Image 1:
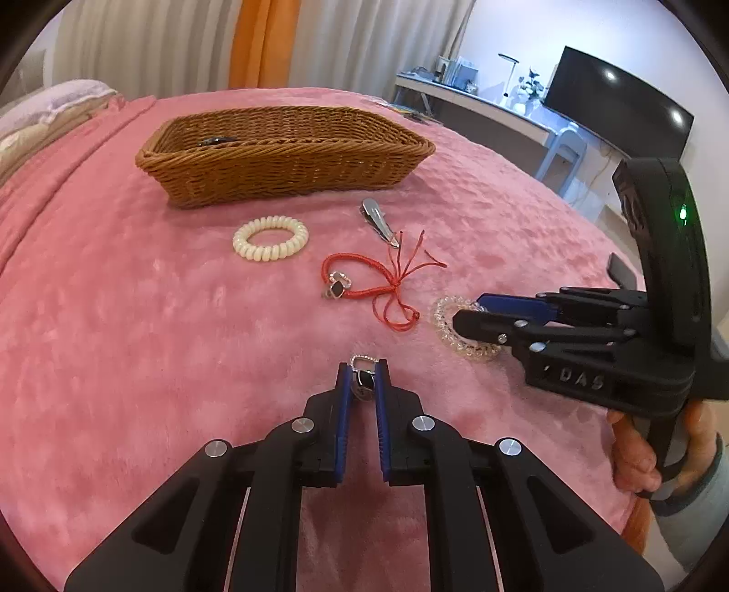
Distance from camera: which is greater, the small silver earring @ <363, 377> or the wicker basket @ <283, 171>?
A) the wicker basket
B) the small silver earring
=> A
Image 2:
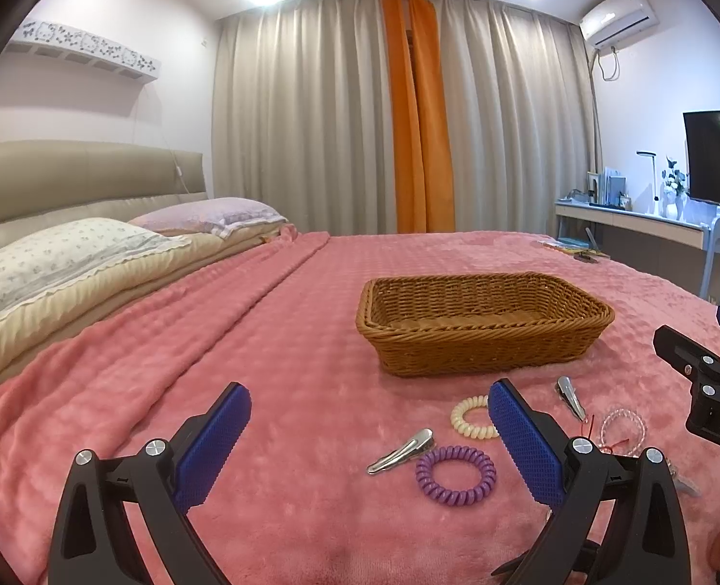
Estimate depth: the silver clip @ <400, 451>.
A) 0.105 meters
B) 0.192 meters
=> B
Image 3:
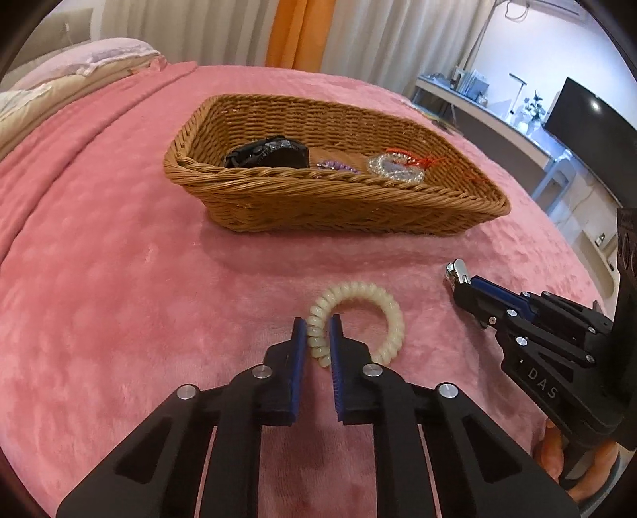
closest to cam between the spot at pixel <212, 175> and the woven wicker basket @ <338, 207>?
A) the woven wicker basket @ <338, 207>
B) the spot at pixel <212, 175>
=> B
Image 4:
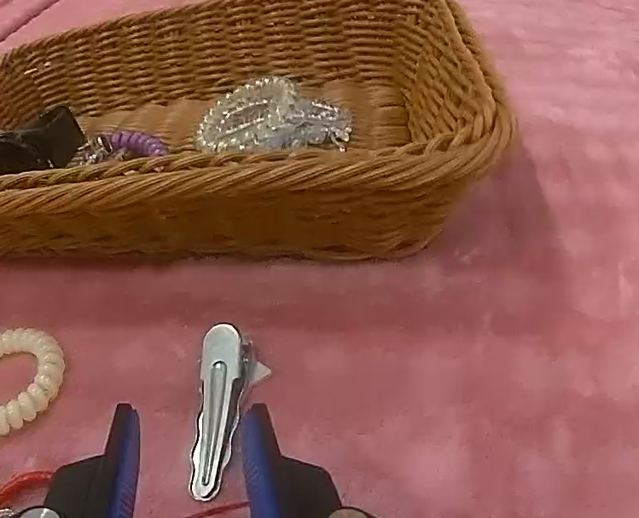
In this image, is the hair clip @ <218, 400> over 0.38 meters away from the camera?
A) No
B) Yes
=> A
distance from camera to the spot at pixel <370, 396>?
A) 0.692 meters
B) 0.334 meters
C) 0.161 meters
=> C
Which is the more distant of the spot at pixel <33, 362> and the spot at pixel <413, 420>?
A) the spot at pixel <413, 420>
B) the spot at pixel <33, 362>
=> B
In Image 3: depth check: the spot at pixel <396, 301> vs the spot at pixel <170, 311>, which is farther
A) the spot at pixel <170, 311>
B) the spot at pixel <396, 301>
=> B
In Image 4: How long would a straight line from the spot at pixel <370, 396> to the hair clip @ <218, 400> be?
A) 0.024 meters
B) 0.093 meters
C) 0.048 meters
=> C
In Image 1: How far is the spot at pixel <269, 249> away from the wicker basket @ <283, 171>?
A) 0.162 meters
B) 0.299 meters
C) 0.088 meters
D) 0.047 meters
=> C
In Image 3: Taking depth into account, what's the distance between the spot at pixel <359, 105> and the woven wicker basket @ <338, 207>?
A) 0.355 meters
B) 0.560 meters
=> B
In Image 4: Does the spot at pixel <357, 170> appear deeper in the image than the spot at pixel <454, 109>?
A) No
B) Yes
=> A
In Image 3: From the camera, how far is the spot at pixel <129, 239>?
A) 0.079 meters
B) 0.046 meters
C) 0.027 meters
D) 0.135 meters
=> D
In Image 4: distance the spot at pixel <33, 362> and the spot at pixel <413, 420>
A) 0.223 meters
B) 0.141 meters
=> B
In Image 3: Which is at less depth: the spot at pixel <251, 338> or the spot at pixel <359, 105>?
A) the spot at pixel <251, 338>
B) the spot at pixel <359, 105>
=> A
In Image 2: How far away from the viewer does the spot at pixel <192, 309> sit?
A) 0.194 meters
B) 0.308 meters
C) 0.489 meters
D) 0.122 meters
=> C
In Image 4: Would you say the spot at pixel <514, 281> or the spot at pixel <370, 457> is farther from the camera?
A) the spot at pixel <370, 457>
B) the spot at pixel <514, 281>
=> B
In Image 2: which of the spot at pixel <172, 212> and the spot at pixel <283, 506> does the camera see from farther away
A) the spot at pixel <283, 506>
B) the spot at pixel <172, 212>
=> B
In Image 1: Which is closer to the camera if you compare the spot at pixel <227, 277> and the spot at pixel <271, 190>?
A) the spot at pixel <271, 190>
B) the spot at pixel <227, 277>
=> B
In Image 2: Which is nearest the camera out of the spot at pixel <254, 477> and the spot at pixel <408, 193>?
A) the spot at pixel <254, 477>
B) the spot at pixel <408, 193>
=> A
